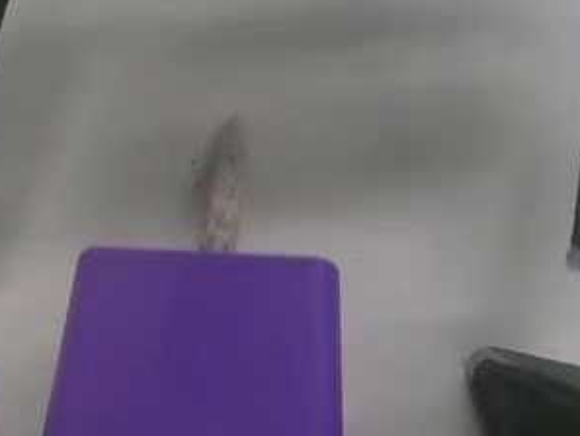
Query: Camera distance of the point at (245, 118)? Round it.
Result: 13 centimeters.
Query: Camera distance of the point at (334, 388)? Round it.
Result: 8 centimeters.
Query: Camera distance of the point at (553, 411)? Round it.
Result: 8 centimeters.
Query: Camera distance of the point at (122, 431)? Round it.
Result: 7 centimeters.
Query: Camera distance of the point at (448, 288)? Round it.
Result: 11 centimeters.
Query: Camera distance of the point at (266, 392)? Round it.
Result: 8 centimeters.
